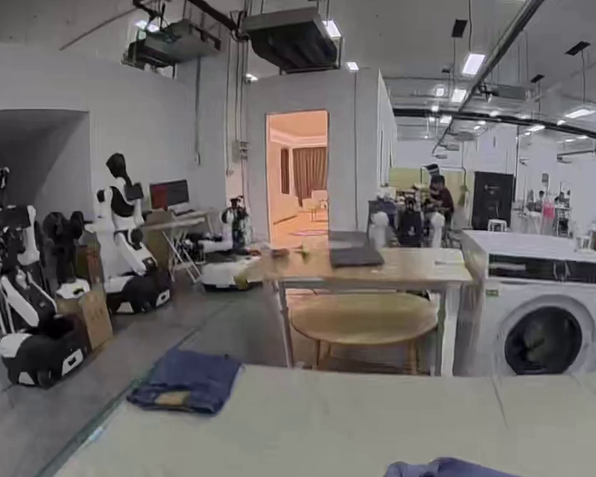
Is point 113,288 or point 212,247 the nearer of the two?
point 113,288

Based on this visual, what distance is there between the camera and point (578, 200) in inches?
232.61

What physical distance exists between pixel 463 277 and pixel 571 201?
23.268 feet

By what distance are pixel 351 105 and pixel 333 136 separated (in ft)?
2.069

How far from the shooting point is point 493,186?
6.728 metres

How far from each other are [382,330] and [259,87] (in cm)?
584.8

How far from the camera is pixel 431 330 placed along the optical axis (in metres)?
1.481

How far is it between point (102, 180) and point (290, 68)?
3456 millimetres

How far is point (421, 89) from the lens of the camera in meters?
7.983

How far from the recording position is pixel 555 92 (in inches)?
265.44

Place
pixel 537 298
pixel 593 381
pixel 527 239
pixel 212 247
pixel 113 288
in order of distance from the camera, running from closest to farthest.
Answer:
1. pixel 593 381
2. pixel 537 298
3. pixel 527 239
4. pixel 113 288
5. pixel 212 247

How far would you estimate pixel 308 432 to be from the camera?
2.220 ft

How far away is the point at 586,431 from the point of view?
501 millimetres

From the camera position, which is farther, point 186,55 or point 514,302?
point 186,55

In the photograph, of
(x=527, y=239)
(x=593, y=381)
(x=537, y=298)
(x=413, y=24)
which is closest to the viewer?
(x=593, y=381)

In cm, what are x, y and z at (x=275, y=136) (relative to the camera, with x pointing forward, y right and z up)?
(687.1, -50.0, 198.5)

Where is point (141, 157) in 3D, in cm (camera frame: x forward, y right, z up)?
(504.0, -234.9, 127.1)

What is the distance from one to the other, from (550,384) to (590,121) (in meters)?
8.590

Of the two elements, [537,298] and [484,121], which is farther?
[484,121]

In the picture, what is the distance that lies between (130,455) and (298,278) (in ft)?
3.070

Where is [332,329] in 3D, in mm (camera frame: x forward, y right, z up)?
(1575, 152, -412)

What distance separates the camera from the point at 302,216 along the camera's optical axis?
706.0cm

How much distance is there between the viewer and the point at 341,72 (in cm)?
588.5
